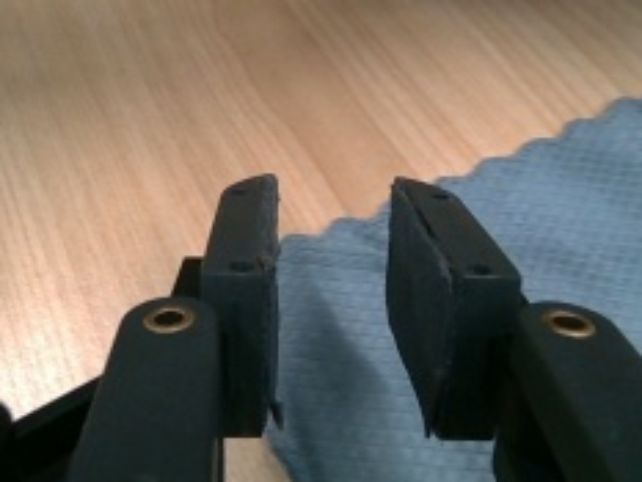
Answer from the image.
The depth of pixel <205, 125> exceeds that of pixel <621, 378> by 9 centimetres.
Taking depth into account, pixel <318, 422> and pixel <591, 367> are 6 centimetres apart.
Between pixel <591, 367> and pixel <191, 133>, the one closer to the camera is pixel <591, 367>.
